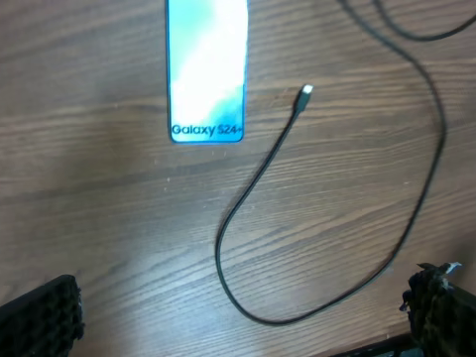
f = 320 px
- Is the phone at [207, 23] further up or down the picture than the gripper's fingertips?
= up
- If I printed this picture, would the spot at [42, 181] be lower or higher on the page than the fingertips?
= higher
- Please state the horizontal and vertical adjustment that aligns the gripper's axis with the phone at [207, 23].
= left 2.6cm, then up 7.1cm
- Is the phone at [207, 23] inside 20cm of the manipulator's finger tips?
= no
